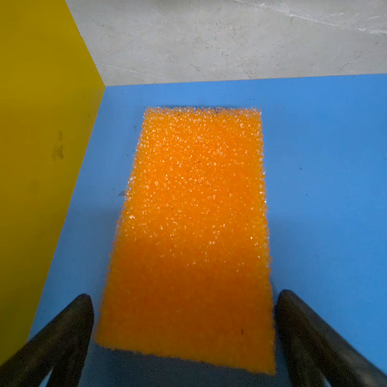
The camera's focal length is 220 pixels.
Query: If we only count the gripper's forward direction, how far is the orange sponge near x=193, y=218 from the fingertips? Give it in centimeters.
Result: Estimated 2.2 cm.
